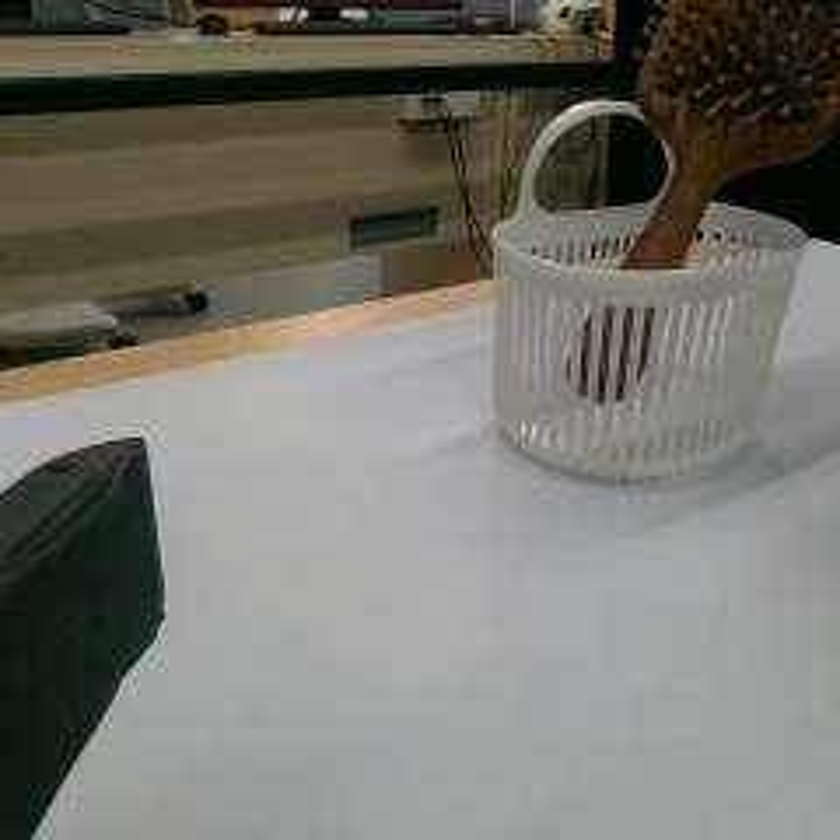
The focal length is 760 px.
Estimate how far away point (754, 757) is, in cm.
20.2
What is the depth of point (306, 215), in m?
1.50
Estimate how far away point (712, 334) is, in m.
0.29
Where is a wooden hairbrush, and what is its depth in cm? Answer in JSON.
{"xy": [757, 64], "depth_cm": 29.0}
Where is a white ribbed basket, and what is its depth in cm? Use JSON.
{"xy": [652, 428], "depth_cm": 30.5}
